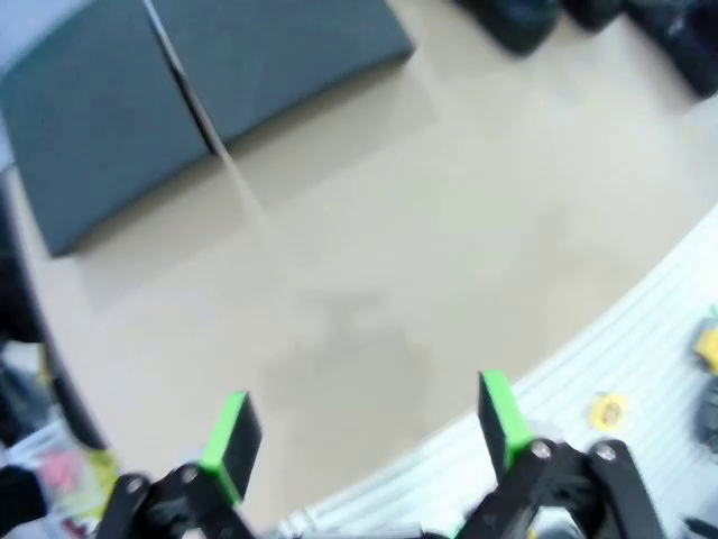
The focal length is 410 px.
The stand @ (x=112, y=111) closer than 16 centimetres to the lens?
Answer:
No
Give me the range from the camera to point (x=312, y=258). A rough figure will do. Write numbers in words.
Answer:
Forty-one centimetres
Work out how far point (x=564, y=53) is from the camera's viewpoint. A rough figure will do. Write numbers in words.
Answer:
Forty-three centimetres
